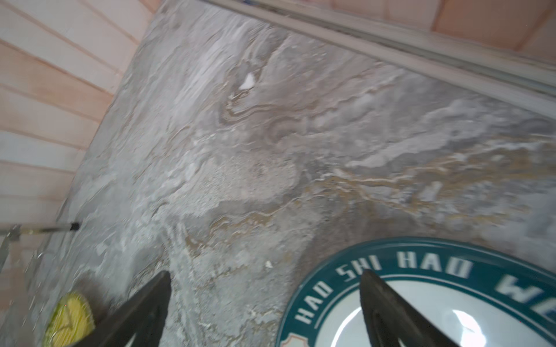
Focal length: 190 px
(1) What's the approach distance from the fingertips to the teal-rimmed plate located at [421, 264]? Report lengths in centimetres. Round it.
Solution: 2
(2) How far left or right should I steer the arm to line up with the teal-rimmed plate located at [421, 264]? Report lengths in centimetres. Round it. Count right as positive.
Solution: 10
